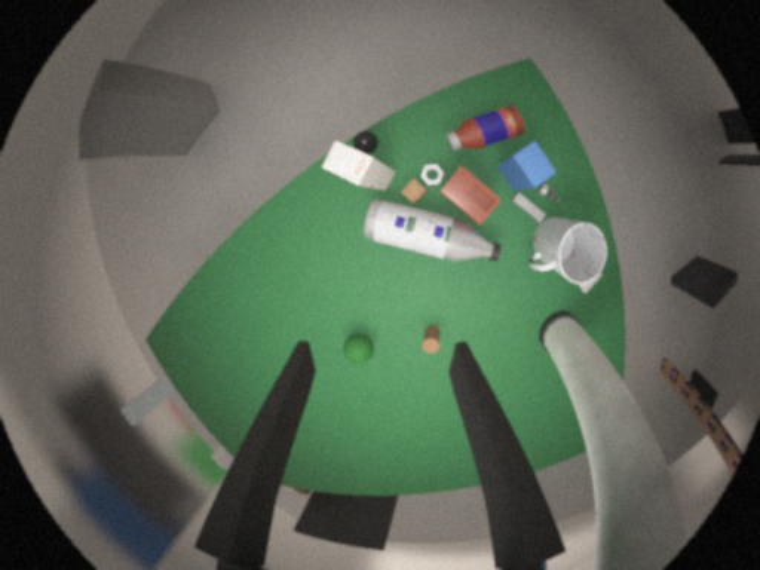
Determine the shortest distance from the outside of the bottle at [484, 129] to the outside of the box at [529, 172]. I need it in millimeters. 24
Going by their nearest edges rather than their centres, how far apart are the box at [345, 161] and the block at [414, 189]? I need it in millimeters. 29
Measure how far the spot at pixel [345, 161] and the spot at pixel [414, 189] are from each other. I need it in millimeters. 145
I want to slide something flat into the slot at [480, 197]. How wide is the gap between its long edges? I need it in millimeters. 21
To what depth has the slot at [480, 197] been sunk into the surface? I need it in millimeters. 10
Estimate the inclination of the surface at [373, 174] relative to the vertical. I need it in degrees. 0
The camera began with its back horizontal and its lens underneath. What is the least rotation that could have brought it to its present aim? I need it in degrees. 23
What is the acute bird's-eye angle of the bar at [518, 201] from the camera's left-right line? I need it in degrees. 31
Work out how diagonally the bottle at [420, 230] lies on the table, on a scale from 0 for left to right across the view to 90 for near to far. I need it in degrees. 12
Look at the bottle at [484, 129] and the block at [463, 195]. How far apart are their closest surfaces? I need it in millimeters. 32
